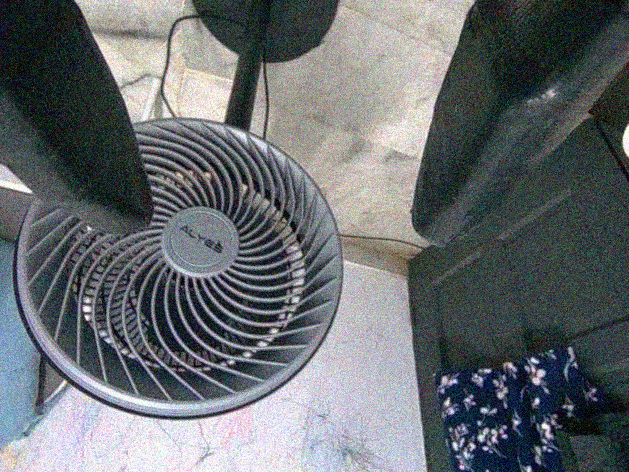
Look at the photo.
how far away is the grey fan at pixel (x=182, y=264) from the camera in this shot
~32.0 centimetres

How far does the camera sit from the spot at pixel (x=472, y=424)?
~99.1 centimetres

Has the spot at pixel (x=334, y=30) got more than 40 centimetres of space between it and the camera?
yes

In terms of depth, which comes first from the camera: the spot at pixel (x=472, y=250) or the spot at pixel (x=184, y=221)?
the spot at pixel (x=184, y=221)

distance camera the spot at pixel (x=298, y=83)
~95.4 centimetres

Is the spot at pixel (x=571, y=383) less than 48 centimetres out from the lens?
no

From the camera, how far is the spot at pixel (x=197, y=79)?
~95.2 centimetres

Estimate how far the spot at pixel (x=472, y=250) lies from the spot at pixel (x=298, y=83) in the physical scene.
~73.2 centimetres

